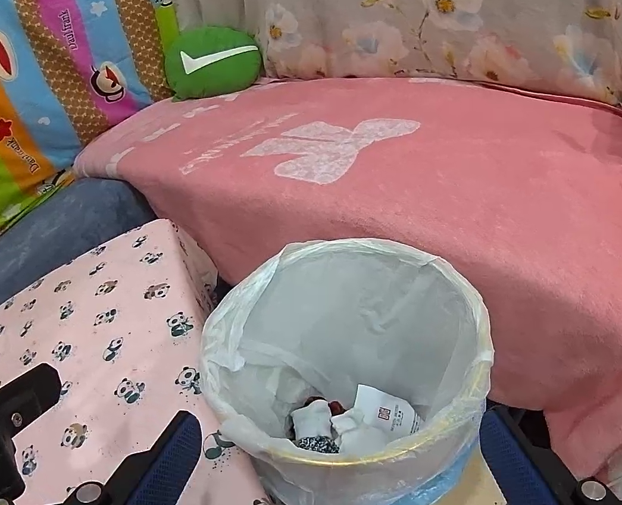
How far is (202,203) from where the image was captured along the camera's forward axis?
1.942 ft

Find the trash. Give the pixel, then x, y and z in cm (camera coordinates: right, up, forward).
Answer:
(358,420), at (5.4, -19.8, 40.2)

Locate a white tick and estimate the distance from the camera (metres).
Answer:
(193, 63), 1.138 metres

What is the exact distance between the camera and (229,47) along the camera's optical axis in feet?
3.783

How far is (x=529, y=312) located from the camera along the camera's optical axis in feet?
0.984

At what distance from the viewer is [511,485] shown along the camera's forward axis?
74 millimetres

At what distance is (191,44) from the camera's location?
3.713ft

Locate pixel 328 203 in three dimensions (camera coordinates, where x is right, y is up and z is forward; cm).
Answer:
(1.9, 5.7, 43.0)

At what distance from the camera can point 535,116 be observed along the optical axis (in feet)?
1.913

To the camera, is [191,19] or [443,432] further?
[191,19]

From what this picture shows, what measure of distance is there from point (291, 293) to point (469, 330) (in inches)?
7.60

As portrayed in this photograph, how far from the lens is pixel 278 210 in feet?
1.561

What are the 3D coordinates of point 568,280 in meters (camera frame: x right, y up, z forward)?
(0.230, -0.016, 0.275)

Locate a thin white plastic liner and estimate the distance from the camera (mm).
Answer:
(244,346), 342 mm

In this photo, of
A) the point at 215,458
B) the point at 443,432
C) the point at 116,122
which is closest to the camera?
the point at 443,432

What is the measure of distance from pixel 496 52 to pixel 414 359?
76.6 cm

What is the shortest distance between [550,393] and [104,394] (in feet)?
1.538

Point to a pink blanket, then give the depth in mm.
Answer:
[488, 215], 360 mm

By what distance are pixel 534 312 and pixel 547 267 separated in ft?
0.146

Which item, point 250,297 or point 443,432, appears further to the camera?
point 250,297

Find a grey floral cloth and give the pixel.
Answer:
[429, 1]

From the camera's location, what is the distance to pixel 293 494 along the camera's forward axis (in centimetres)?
23.4
